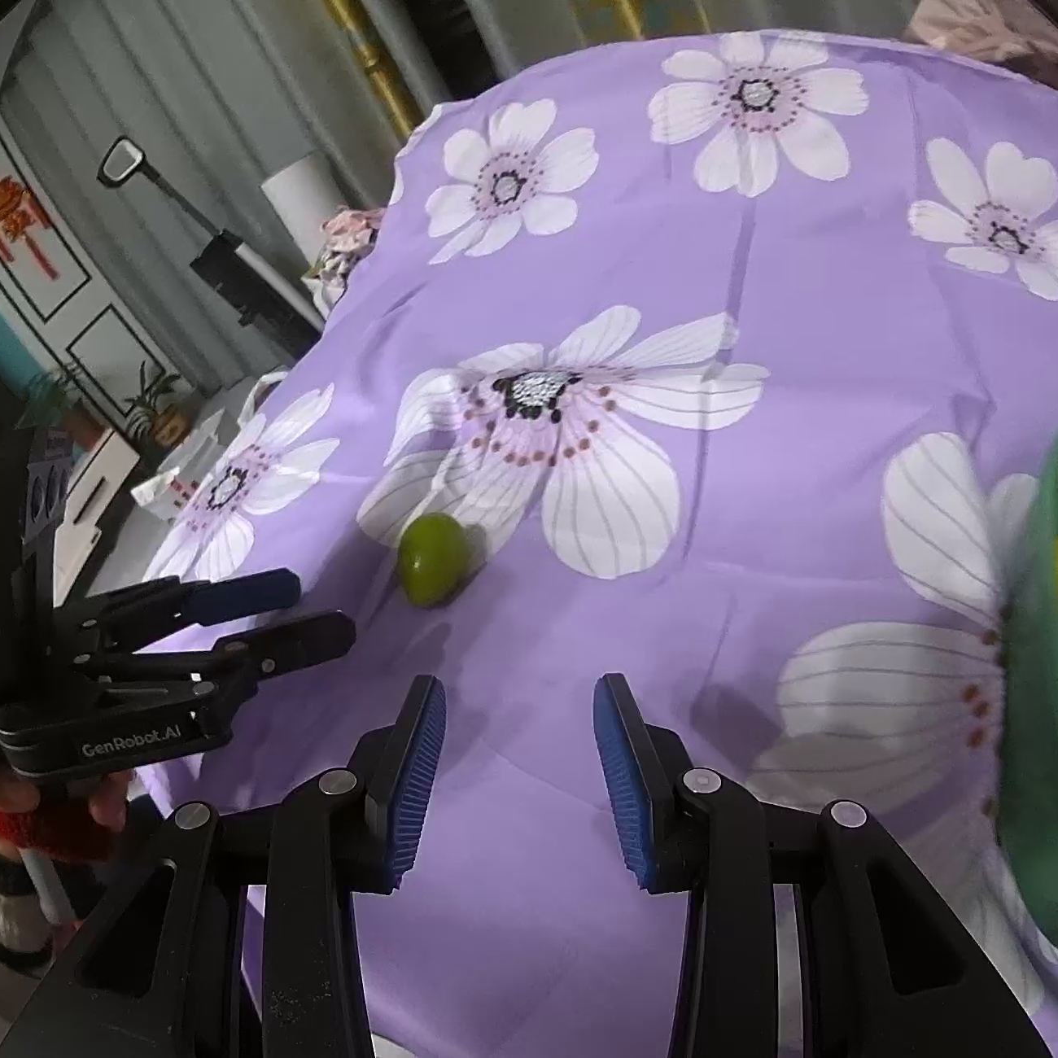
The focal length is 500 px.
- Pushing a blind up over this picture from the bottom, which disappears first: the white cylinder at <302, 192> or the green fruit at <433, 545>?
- The green fruit.
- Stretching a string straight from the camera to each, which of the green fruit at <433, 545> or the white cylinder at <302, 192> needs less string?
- The green fruit.
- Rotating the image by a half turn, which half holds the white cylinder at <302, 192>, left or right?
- Right.
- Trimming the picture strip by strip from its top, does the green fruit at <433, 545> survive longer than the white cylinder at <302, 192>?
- Yes.
